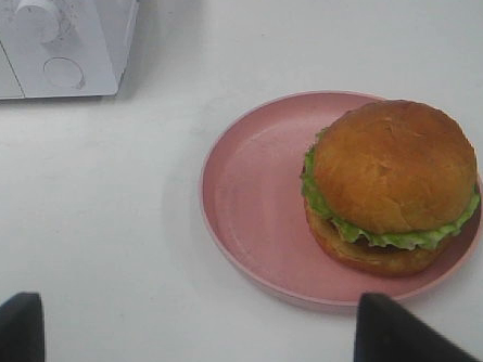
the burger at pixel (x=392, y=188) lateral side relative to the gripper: right
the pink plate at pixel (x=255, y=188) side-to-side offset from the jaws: 5.2 cm right
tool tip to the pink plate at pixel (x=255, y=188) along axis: 32.0 cm
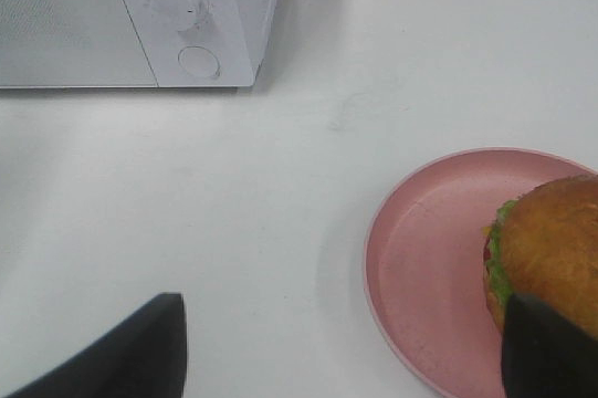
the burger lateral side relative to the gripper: right
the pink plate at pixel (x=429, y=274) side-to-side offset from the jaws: 6.5 cm right
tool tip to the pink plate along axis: 24.5 cm
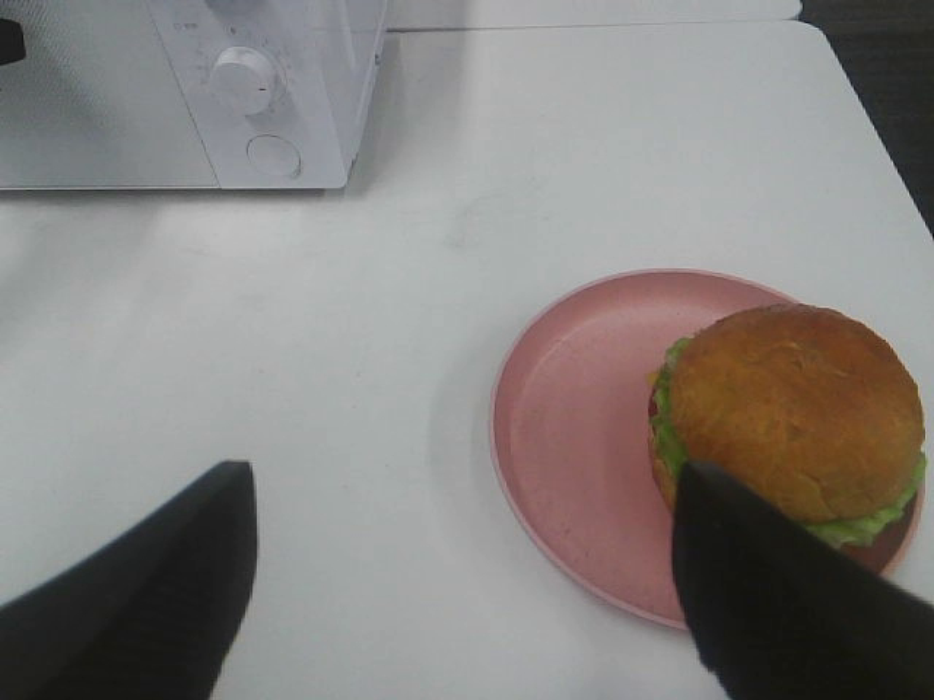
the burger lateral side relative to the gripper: right
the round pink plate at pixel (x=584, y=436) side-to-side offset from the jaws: 6.9 cm right
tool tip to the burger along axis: 15.9 cm
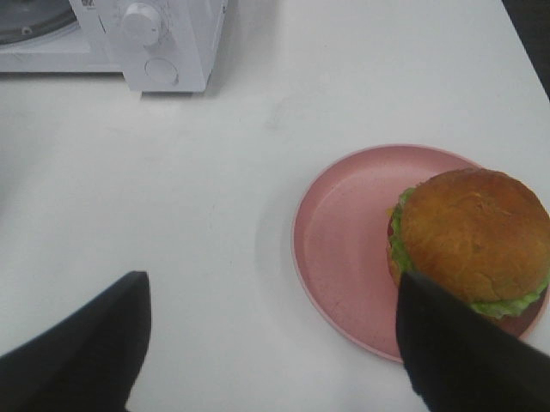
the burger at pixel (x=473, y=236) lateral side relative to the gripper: right
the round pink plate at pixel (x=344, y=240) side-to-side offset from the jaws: 6.8 cm right
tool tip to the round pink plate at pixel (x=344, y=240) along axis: 24.8 cm
